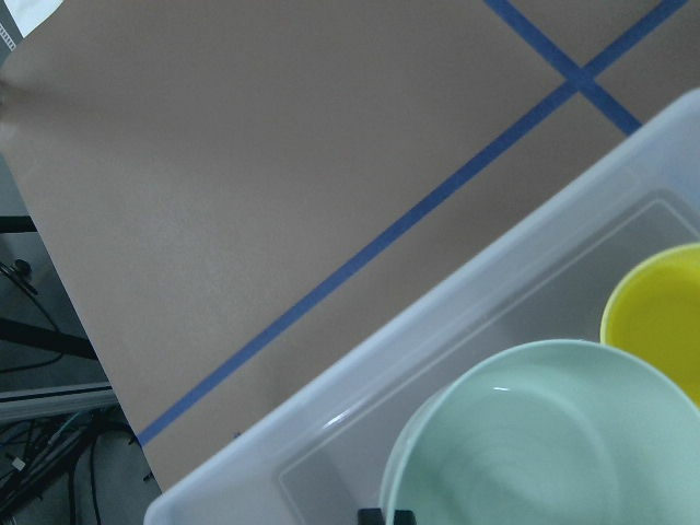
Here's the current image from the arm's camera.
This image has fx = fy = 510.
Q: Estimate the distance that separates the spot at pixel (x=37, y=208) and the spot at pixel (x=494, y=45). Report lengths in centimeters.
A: 40.7 cm.
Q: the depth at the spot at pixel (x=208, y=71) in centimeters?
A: 40.4 cm.
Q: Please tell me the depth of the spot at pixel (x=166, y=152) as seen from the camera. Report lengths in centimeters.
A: 40.9 cm.
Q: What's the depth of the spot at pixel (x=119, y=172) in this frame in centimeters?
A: 42.5 cm.
